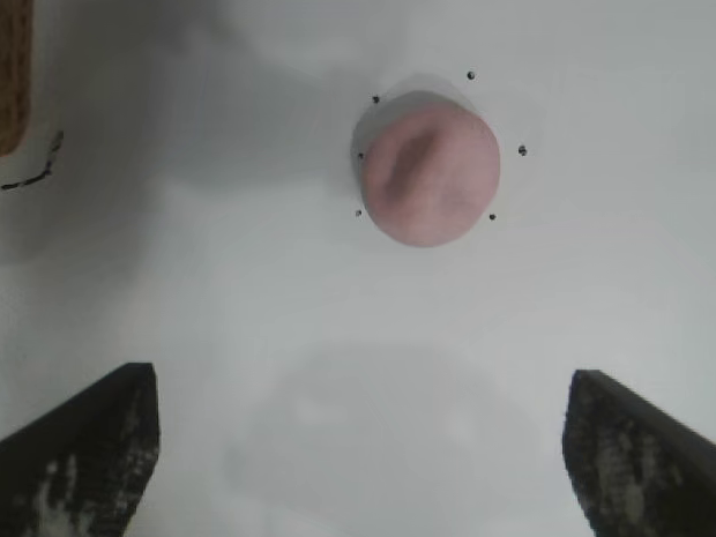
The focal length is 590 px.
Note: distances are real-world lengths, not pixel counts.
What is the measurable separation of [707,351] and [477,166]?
147 millimetres

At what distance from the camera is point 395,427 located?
31.0 centimetres

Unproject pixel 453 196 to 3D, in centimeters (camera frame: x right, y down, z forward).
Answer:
(4.3, -3.2, 26.6)

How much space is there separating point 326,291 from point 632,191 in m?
0.16

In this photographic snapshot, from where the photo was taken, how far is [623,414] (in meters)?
0.10

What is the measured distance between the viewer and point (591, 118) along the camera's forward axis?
289 millimetres

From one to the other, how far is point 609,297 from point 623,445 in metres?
0.21

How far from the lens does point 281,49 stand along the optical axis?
0.30 meters

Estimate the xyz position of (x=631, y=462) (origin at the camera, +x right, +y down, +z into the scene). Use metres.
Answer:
(0.045, 0.032, 0.099)

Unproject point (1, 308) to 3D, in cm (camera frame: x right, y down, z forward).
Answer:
(-19.3, 2.2, 32.7)

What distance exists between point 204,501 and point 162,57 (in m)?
0.24

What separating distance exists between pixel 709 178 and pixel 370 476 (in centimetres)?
22.4

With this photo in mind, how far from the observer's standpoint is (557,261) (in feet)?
0.97

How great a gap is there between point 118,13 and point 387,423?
255 millimetres

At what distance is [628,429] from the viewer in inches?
3.91

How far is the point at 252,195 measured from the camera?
1.012 ft

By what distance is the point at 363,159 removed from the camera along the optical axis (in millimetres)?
297

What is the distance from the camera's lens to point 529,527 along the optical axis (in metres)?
0.31
